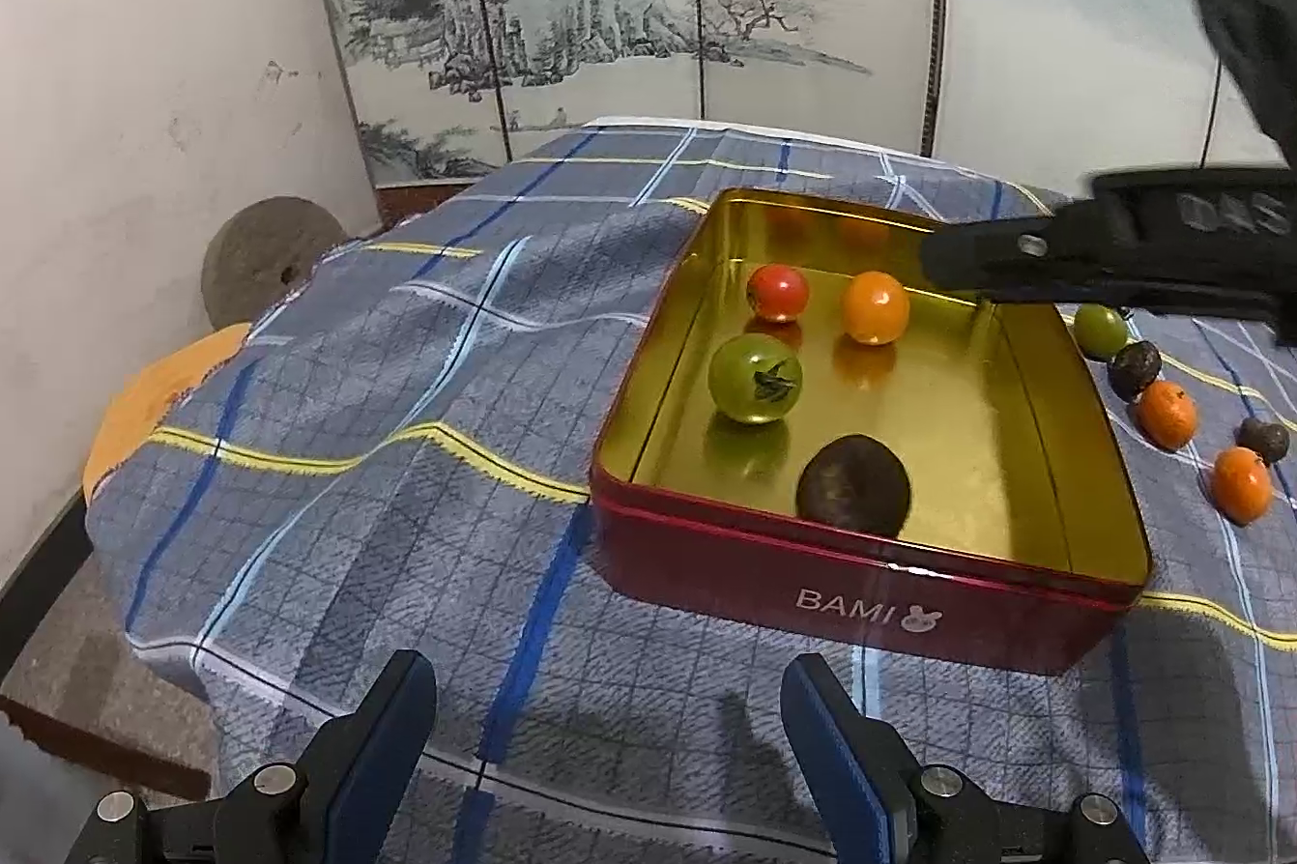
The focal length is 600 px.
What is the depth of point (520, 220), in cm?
40.4
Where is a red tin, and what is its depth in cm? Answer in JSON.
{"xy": [855, 603], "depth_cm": 15.3}
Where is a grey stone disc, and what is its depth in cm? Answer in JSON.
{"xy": [261, 255], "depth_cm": 124.1}
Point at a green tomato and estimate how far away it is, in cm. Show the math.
Pixel: (756, 378)
Edge pixels: (707, 379), (803, 379)
Size in pixels = 803 - 707 = 96 px
Real size ≈ 3.7 cm
Depth = focal length × real size / size in pixels = 600 × 3.7 / 96 = 23.1 cm
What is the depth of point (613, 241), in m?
0.304
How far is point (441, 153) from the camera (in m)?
1.346
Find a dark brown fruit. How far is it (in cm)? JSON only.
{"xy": [852, 489], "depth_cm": 17.8}
